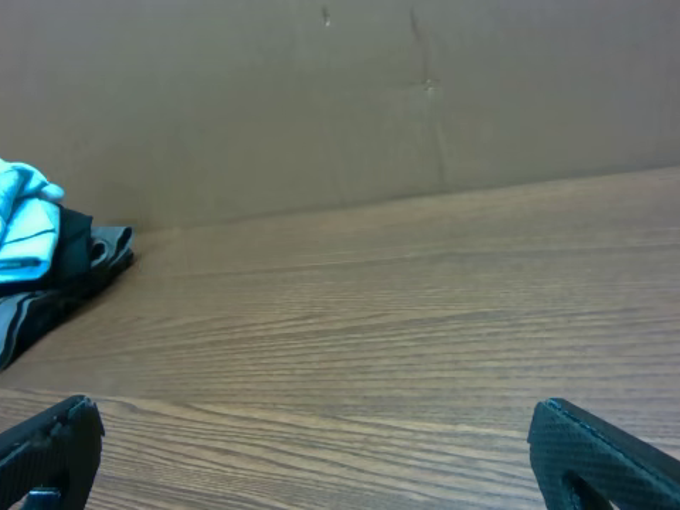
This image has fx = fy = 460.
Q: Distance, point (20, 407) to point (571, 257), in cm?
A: approx 55 cm
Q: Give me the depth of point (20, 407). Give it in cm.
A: It's about 44 cm away.
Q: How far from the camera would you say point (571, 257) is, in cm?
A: 43 cm or so.
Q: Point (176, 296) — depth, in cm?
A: I'd estimate 57 cm.
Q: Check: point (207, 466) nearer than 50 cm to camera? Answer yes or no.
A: Yes
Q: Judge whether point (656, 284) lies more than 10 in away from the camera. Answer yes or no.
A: Yes
